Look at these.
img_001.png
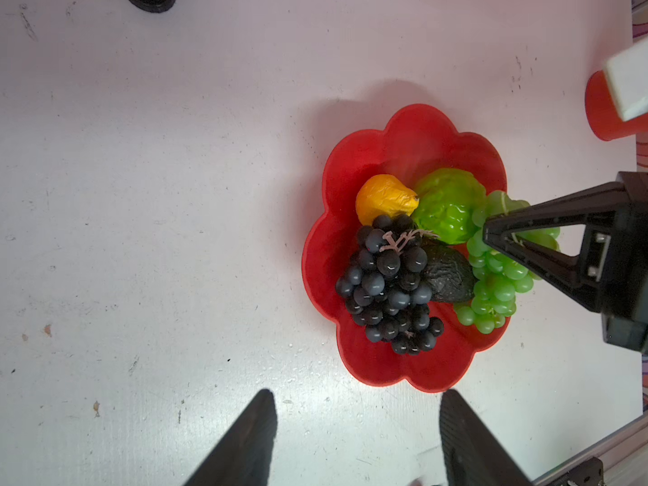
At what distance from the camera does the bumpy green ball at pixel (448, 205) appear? about 27.1 centimetres
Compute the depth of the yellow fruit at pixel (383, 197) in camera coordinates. about 26.3 centimetres
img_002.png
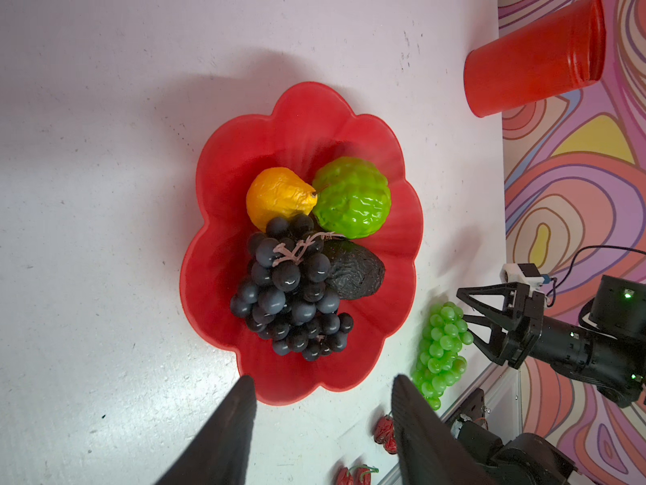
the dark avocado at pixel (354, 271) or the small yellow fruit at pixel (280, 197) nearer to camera the small yellow fruit
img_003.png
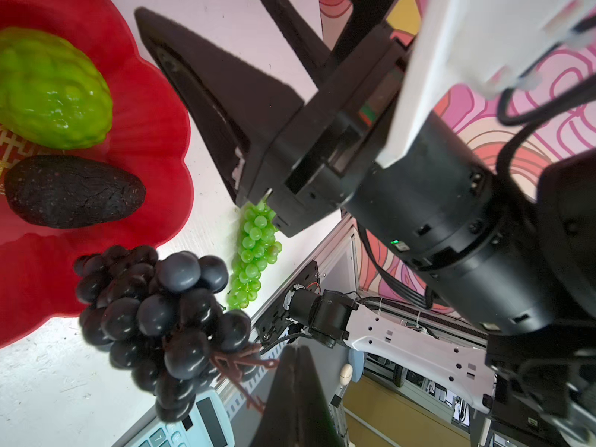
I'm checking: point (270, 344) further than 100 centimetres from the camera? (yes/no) no
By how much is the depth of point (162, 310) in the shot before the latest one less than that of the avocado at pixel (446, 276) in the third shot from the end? 7.2 centimetres
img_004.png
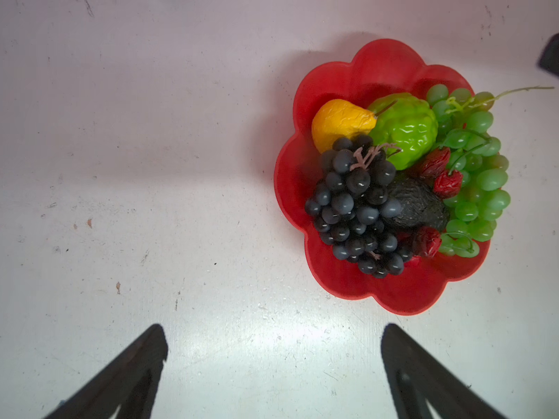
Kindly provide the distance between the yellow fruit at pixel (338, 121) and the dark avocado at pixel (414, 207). about 10.8 centimetres
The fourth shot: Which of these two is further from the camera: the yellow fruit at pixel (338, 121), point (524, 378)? point (524, 378)
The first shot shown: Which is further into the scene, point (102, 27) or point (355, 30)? point (355, 30)
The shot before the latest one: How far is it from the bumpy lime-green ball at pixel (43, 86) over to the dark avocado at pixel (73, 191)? about 6.6 centimetres
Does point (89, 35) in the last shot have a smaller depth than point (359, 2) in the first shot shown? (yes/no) yes
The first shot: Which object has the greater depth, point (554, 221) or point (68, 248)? point (68, 248)
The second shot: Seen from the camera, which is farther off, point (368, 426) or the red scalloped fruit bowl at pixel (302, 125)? point (368, 426)
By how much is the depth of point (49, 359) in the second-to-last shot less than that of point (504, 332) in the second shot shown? 18.8 centimetres
